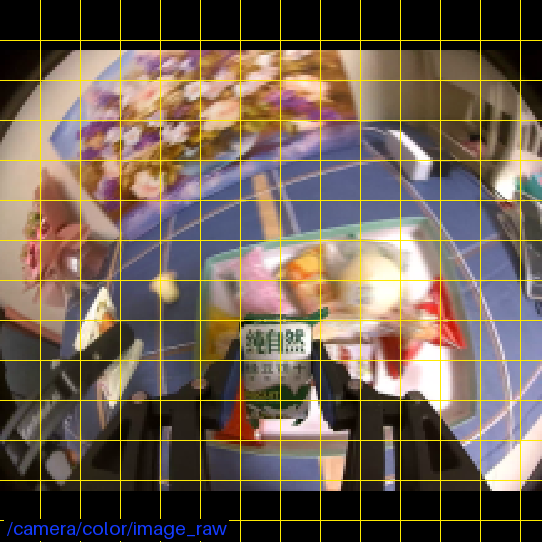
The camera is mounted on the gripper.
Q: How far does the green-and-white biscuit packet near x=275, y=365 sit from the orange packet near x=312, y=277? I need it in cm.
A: 10.6 cm
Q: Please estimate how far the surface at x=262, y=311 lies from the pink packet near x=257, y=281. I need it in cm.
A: 3.4 cm
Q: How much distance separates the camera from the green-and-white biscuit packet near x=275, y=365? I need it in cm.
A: 10.6 cm
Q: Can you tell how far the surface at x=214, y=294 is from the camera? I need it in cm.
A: 26.4 cm
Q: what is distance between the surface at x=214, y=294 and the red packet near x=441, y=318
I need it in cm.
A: 25.5 cm
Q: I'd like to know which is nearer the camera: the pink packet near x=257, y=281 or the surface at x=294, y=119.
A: the pink packet near x=257, y=281
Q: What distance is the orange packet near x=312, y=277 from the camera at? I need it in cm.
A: 19.3 cm
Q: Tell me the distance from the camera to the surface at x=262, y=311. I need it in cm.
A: 20.3 cm
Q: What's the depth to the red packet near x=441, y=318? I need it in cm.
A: 13.4 cm
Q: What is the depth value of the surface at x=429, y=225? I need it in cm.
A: 18.6 cm
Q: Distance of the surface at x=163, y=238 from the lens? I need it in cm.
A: 37.9 cm
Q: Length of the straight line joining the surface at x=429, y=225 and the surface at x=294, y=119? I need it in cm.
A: 28.4 cm
